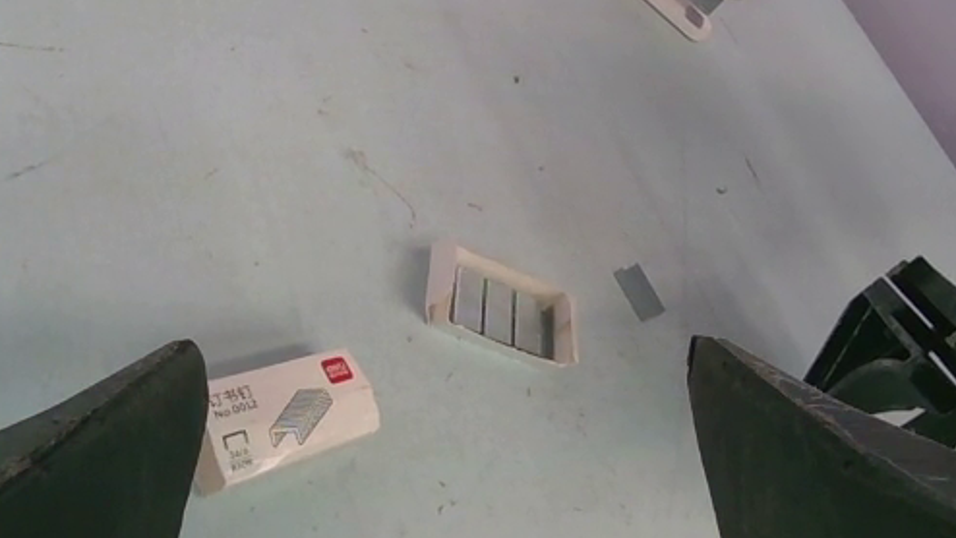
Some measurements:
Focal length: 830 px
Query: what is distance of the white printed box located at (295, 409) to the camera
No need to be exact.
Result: About 242 millimeters
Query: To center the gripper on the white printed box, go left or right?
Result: Left
